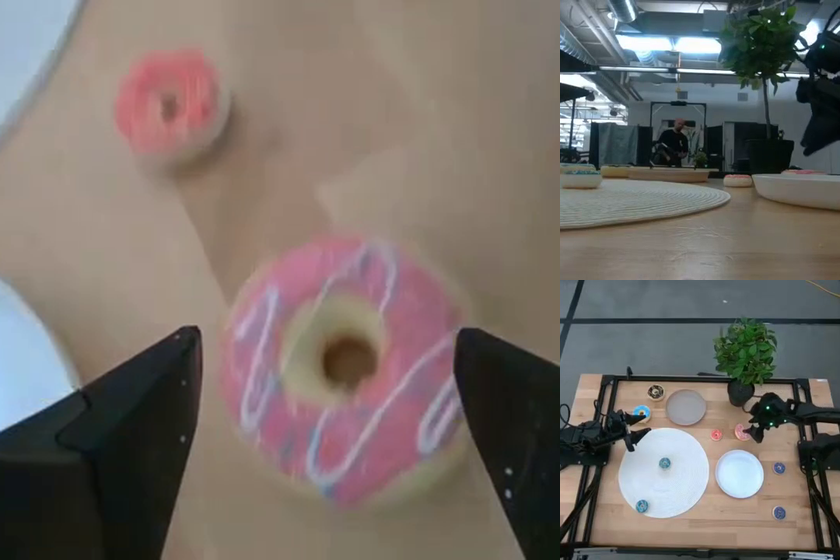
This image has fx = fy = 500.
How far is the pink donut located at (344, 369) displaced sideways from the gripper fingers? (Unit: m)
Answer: right by 0.011
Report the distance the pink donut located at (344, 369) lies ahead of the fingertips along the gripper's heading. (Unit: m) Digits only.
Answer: 0.048
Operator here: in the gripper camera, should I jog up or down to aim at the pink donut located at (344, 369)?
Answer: down
